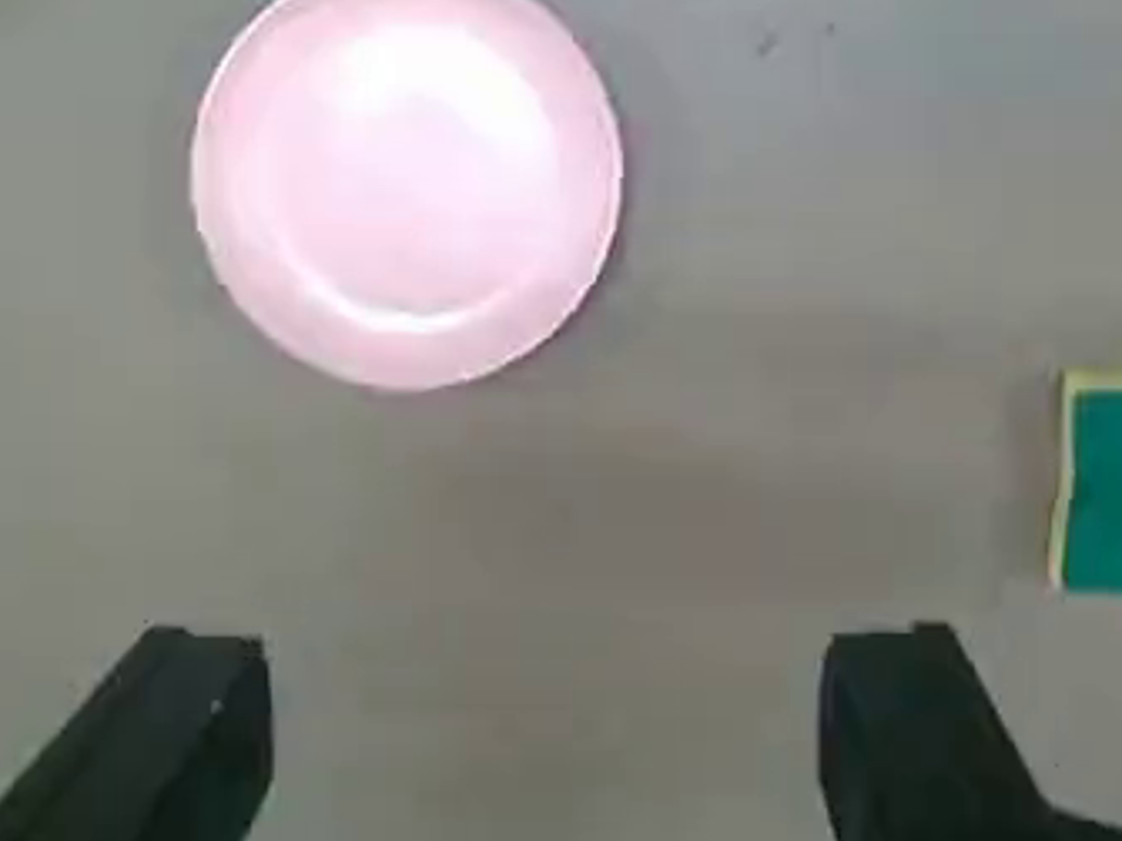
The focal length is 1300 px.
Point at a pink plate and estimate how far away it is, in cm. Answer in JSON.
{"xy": [406, 132], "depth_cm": 62.1}
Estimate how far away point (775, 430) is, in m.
0.64
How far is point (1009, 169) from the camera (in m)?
0.62
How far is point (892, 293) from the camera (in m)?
0.63
